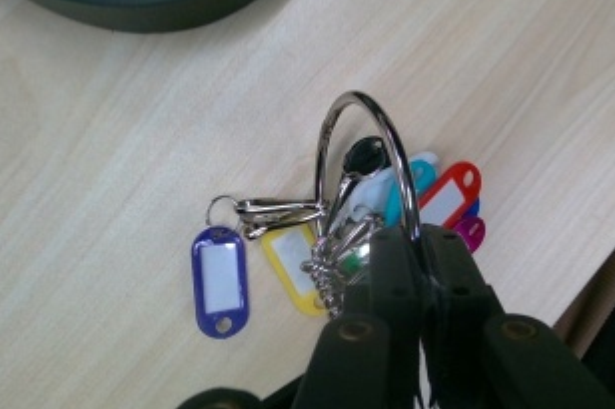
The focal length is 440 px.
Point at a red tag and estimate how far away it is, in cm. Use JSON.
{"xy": [452, 194], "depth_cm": 18.8}
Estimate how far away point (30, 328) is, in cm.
17.7
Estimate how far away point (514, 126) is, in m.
0.20
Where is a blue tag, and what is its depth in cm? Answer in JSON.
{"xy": [218, 282], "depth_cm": 18.6}
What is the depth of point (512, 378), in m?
0.06
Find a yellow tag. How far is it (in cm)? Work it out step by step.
Location: (290, 264)
Opposite edges: (285, 230), (304, 312)
Apparent size = sqrt((304 - 285)^2 + (312 - 230)^2) = 84 px
Actual size ≈ 3.8 cm
Distance = focal length * actual size / apparent size = 440 * 3.8 / 84 = 19.9 cm
